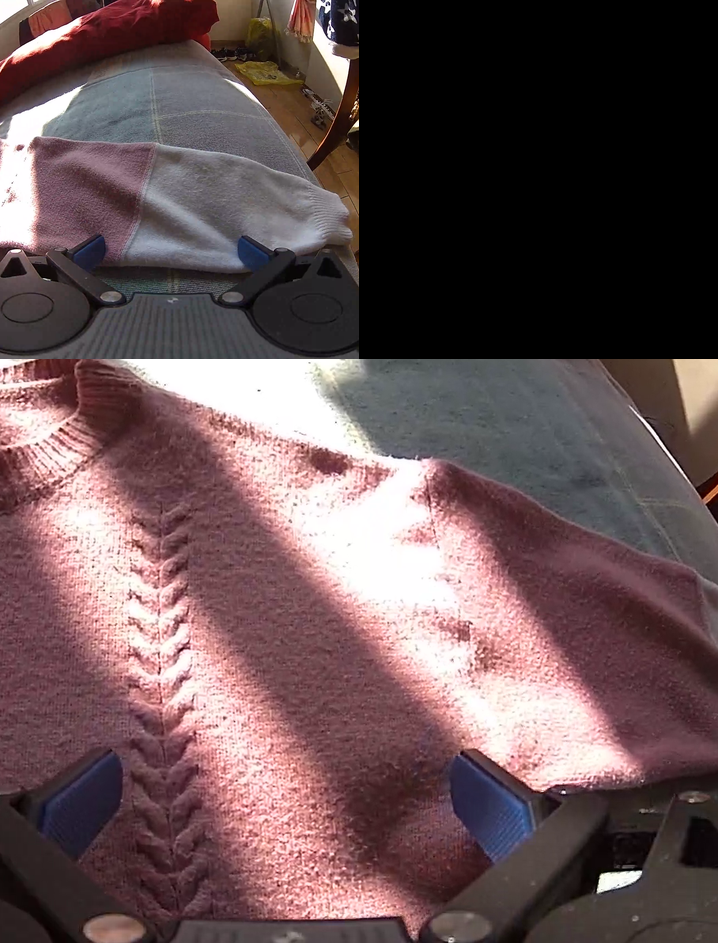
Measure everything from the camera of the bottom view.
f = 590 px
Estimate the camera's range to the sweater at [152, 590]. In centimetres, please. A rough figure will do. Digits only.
20
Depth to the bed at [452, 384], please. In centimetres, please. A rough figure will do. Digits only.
34
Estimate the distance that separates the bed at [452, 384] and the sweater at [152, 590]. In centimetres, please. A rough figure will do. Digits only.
24
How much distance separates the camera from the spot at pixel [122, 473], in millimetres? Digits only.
213
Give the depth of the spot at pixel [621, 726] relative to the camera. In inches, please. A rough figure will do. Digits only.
10
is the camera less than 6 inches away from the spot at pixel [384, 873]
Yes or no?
no
